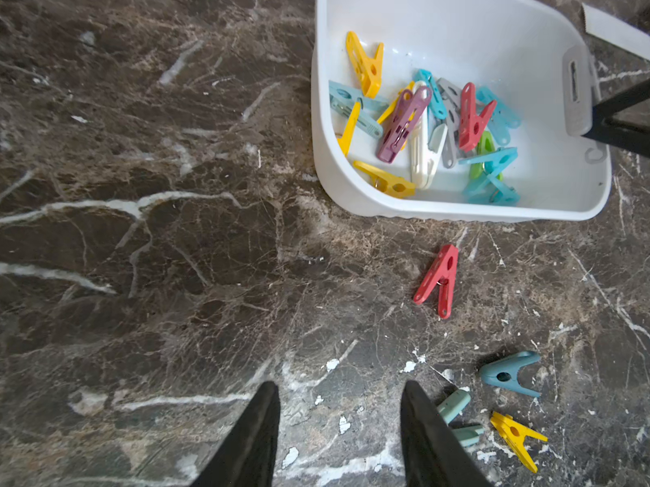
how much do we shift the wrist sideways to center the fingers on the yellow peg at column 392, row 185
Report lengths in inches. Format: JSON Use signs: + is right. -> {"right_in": 1.6}
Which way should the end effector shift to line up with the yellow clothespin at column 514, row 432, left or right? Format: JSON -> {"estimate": "right"}
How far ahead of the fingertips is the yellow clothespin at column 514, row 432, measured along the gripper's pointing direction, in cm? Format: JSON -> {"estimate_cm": 7.3}
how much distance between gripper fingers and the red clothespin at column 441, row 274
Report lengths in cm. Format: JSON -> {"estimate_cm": 15.0}
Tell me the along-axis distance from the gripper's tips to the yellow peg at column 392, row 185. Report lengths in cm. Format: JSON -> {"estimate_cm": 14.2}
